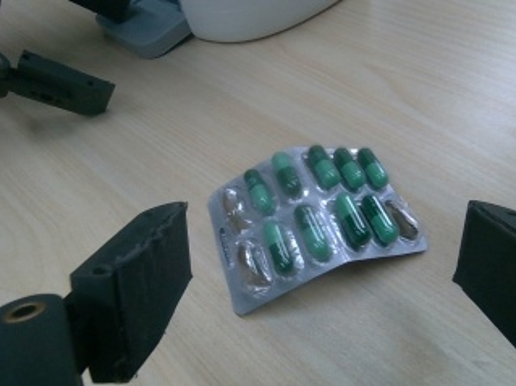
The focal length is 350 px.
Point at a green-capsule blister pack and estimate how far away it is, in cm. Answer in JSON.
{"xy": [311, 213], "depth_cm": 12.5}
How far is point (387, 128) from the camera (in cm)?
17.6
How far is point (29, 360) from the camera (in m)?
0.046
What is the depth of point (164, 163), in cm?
17.1
